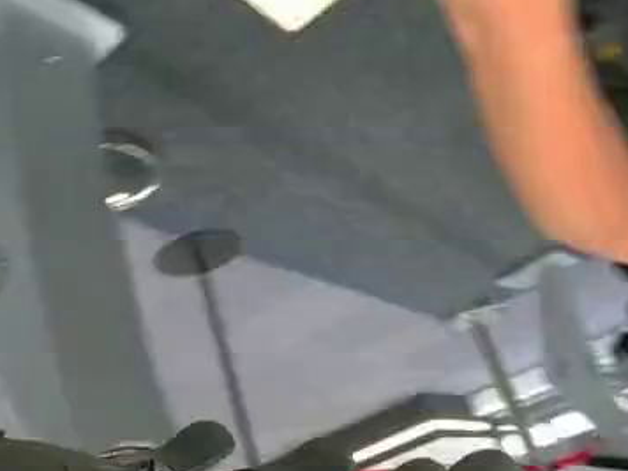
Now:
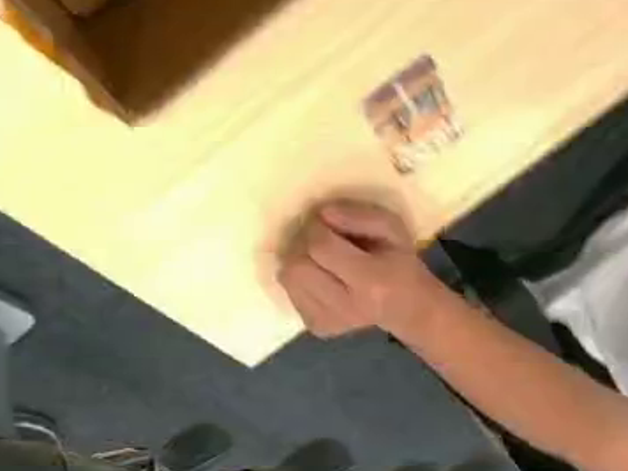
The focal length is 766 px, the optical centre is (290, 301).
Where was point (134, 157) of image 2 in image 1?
out of view
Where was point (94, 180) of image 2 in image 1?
out of view
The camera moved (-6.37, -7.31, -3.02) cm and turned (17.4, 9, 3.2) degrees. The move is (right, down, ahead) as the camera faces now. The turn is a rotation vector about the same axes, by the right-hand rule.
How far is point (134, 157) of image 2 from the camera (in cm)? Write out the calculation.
In image 1: out of view, so can't triangulate
Depth by eye ≈ 42.2 cm
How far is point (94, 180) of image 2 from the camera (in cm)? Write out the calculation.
In image 1: out of view, so can't triangulate
Depth by eye ≈ 42.2 cm
